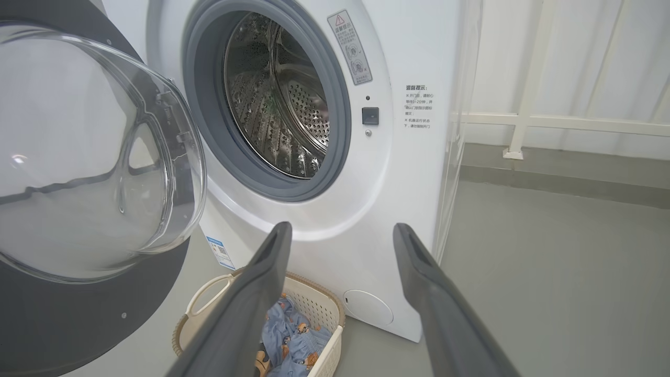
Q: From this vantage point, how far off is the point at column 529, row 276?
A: ~659 mm
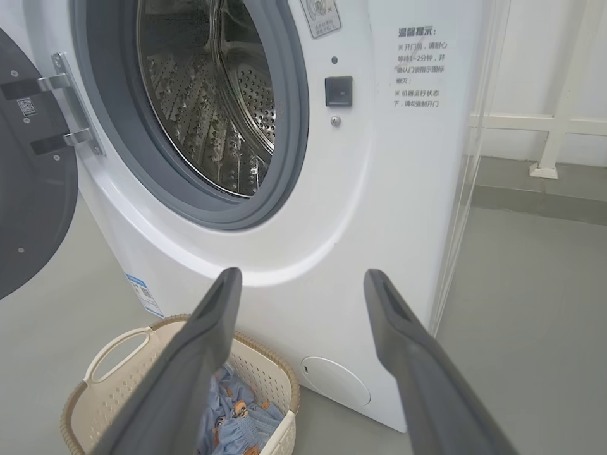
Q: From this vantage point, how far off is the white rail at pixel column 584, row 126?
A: ~918 mm
